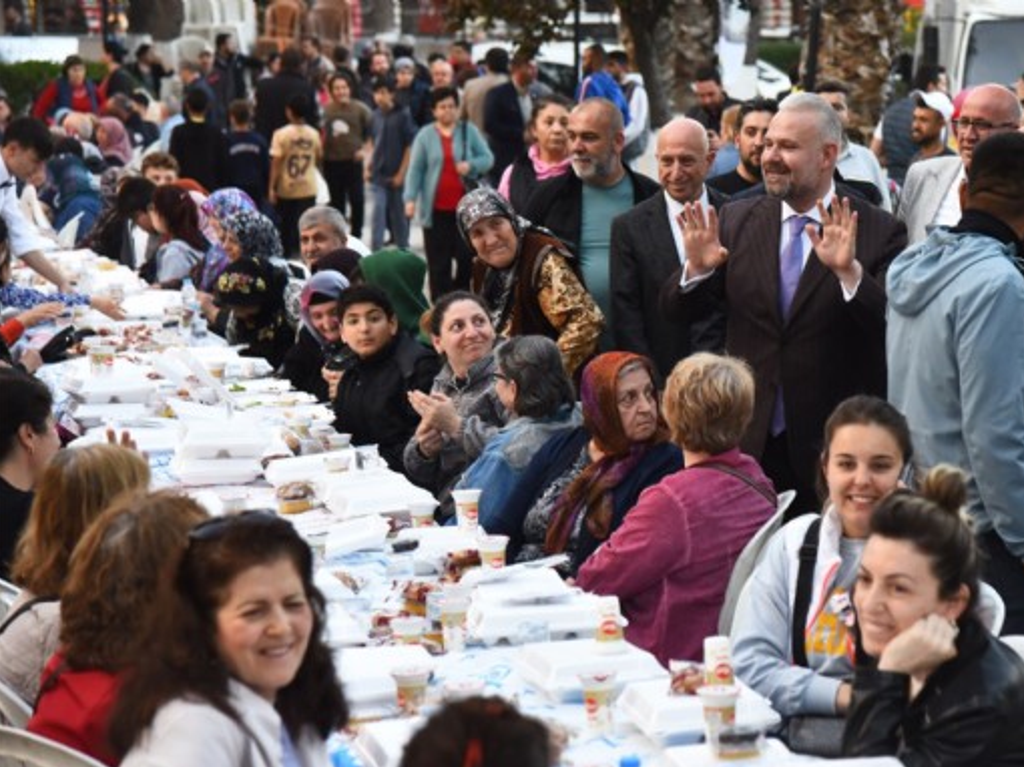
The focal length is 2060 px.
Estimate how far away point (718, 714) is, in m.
4.066
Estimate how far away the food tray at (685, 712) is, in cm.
425.4
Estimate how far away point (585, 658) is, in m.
4.660
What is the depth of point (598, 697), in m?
4.441
